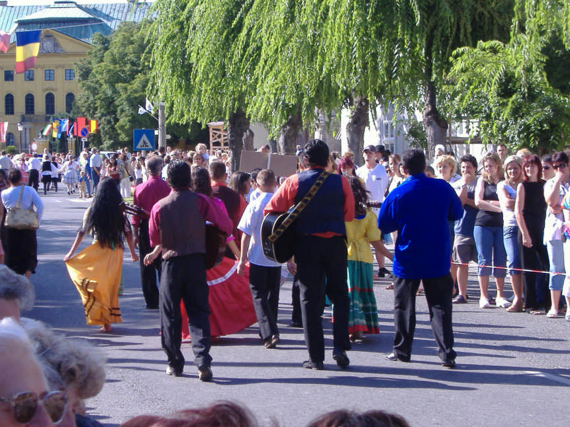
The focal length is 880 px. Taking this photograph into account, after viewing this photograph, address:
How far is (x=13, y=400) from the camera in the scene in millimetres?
2129

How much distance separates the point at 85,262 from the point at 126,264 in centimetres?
567

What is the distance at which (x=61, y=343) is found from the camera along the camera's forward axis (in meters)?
2.76

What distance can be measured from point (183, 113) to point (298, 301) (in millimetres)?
14533

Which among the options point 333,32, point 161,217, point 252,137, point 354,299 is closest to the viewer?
point 161,217

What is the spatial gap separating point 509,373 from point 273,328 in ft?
7.39

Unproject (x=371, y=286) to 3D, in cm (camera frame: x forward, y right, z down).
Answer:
(864, 85, 72)

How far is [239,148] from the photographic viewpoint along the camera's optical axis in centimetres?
2878

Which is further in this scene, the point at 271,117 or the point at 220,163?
the point at 271,117

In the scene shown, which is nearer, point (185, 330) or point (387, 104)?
point (185, 330)

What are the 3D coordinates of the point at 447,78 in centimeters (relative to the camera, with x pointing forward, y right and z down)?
(1589, 292, -244)

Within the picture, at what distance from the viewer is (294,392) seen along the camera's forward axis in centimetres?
660

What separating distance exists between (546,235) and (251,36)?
10.1 m

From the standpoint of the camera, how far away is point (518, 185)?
10110mm

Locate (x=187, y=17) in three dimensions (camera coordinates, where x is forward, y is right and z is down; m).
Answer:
(22.73, -2.53, -5.10)

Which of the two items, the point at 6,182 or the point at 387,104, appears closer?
the point at 6,182

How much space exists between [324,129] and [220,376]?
1150 inches

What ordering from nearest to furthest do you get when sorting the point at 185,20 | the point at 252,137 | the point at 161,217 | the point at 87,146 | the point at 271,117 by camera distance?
the point at 161,217 → the point at 271,117 → the point at 185,20 → the point at 252,137 → the point at 87,146

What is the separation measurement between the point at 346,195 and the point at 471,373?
5.92ft

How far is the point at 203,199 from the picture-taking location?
7081mm

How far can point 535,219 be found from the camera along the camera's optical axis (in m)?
10.2

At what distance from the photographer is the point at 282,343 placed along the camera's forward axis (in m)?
8.56

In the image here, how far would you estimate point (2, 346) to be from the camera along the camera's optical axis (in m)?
2.14
